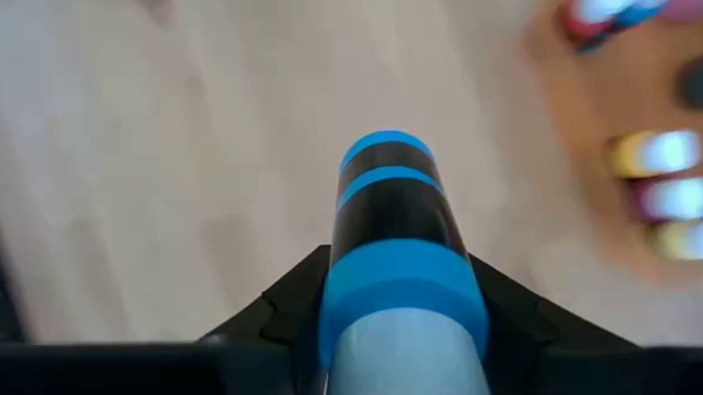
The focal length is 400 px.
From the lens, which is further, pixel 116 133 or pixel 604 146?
pixel 116 133

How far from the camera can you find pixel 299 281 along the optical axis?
0.08 m

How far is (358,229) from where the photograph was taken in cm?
8.1

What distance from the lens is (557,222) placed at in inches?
14.20

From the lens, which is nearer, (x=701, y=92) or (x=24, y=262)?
(x=701, y=92)

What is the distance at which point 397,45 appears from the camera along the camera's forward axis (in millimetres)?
362

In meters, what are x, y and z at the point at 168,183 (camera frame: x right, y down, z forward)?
(-0.171, -0.013, 0.371)

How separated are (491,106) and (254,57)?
0.22 metres

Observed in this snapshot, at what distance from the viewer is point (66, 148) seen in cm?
37.3

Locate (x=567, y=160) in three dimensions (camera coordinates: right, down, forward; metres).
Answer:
(0.198, -0.034, 0.360)

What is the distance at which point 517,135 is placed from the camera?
36.0 centimetres

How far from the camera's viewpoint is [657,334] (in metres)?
0.36

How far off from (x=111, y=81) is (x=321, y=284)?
1.265ft

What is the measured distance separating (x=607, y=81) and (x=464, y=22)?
0.462 ft

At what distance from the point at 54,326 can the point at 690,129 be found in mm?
622

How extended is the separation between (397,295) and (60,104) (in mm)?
430

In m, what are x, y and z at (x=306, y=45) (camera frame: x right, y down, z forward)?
(-0.042, -0.140, 0.365)

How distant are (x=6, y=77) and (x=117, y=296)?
23.3cm

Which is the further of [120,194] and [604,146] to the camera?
[120,194]

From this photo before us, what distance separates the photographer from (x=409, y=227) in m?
0.08

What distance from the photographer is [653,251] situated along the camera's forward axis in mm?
307
